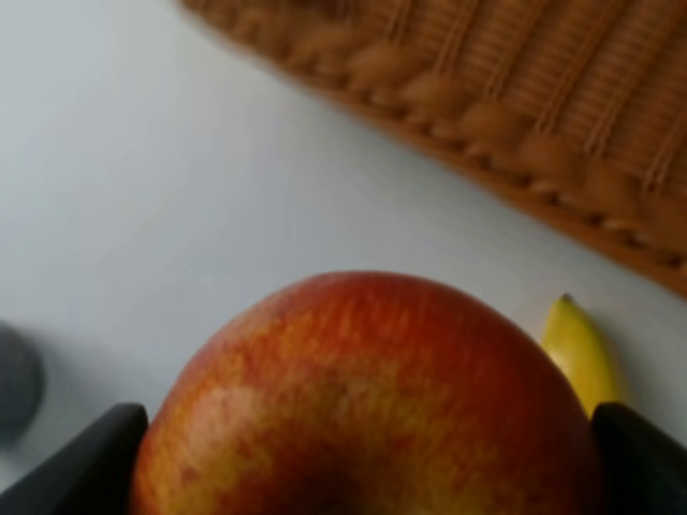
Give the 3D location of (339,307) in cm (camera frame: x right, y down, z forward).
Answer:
(-0.1, 0.7, 10.0)

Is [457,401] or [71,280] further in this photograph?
[71,280]

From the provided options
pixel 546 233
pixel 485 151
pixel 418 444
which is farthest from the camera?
pixel 546 233

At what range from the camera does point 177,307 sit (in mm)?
311

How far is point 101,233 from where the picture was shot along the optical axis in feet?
1.040

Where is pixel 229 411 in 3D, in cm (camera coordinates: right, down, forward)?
(-1.6, 2.1, 9.1)

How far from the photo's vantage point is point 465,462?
9.0cm

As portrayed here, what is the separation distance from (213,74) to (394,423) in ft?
0.827

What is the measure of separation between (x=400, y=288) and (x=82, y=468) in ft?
0.177

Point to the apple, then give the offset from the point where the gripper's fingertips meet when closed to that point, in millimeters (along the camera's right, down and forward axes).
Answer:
(365,397), offset (0, -11, -29)

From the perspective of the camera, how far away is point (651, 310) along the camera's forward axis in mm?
282

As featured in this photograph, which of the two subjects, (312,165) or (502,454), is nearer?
(502,454)

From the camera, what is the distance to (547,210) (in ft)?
0.794

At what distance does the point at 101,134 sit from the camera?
31.6 centimetres

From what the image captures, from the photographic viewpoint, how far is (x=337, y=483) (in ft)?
0.300

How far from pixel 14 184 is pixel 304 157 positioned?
0.145m

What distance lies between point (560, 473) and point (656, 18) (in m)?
0.231

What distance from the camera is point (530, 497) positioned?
9.0 cm
